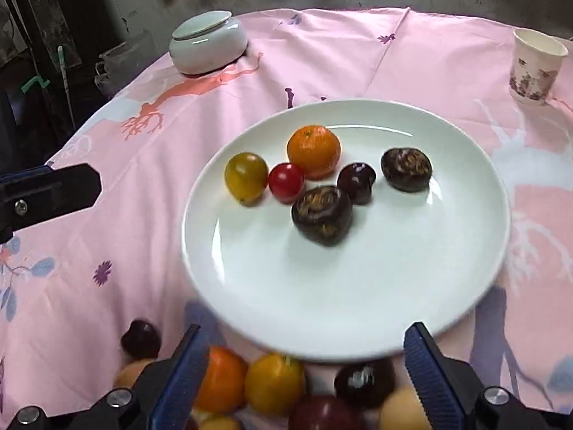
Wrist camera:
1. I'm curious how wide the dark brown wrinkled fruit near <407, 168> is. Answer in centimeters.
4.2 centimeters
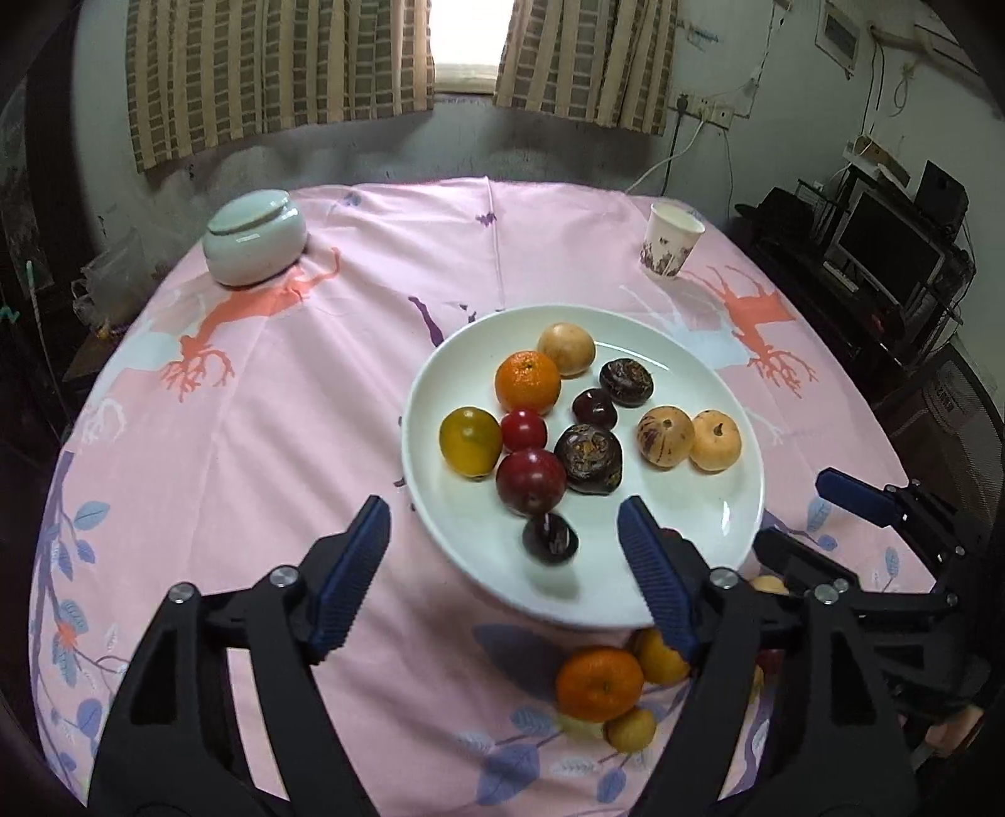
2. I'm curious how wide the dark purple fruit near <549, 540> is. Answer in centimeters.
2.6 centimeters
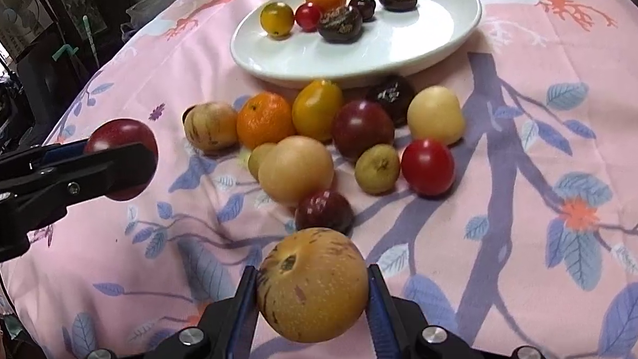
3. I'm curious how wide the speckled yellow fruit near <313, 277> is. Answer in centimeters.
3.7 centimeters
